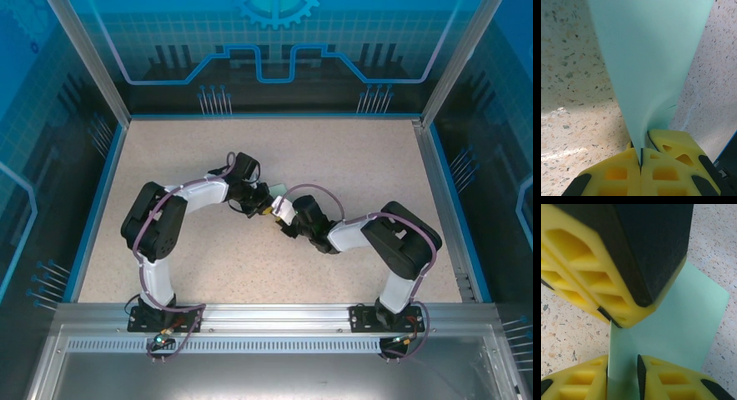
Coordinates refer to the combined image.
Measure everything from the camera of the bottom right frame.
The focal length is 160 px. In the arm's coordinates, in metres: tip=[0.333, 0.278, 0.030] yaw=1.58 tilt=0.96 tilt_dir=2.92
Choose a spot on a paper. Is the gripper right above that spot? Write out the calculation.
Paper: pixel (684, 322)
Spot straight below the gripper: (625, 363)
Error right in the image ≈ 0.057 m
Error up in the image ≈ 0.035 m
Image right, in the arm's axes = (cos(yaw), sin(yaw)) = (cos(1.58), sin(1.58)) = (-0.009, 1.000)
Image up, in the arm's axes = (-sin(yaw), cos(yaw)) = (-1.000, -0.009)
Move = error right × image right + error up × image up = 0.057 × (-0.009, 1.000) + 0.035 × (-1.000, -0.009) = (-0.036, 0.057) m
New position = tip + move = (0.333, 0.278) + (-0.036, 0.057) = (0.297, 0.335) m
Length of the move = √((-0.036)² + 0.057²) = 0.067 m
Lined up (within 0.02 m)? 0.067 ≥ 0.02, so no
